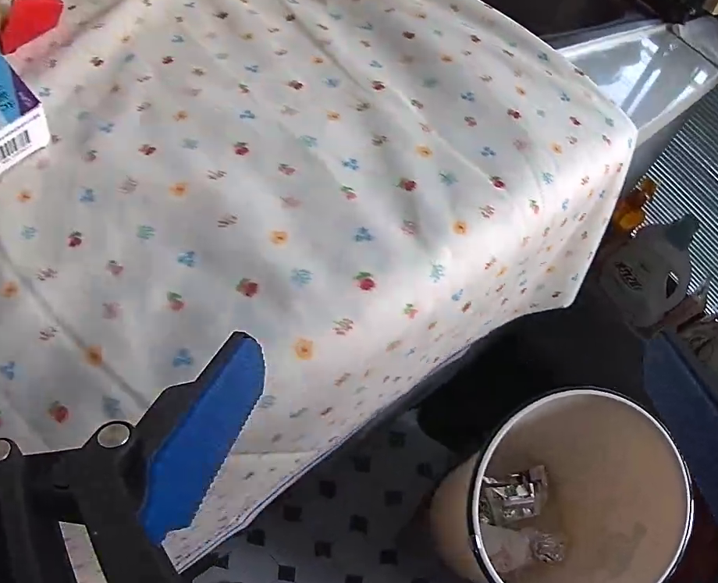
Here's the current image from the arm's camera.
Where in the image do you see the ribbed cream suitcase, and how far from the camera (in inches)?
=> I can't see the ribbed cream suitcase here.
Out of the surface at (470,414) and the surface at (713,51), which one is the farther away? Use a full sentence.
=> Of the surface at (470,414) and the surface at (713,51), the camera is farther from the surface at (470,414).
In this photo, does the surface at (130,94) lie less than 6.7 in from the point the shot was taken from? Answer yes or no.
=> no
